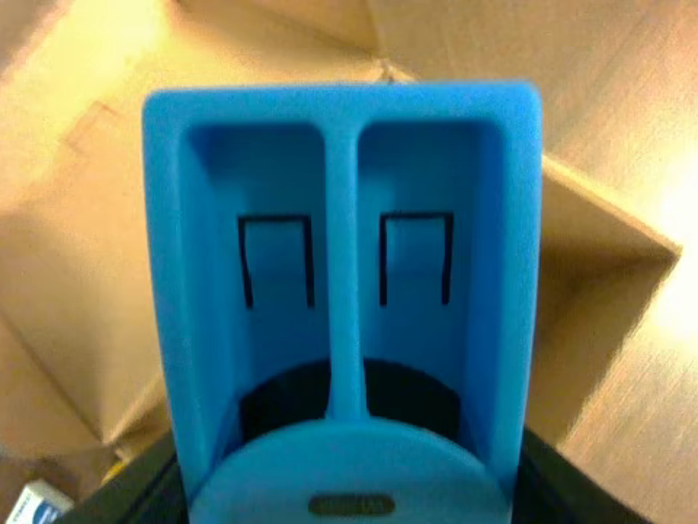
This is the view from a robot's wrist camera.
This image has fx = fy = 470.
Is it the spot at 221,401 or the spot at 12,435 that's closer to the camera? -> The spot at 221,401.
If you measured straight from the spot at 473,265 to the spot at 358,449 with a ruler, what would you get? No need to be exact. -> ~3 centimeters.
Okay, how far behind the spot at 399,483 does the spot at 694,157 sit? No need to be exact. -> ~19 centimeters.
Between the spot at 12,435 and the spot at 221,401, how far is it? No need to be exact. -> ~14 centimeters.
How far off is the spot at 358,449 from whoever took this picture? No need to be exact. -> ~7 centimeters.
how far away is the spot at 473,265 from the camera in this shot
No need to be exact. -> ~7 centimeters.
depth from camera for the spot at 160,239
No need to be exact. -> ~6 centimeters.
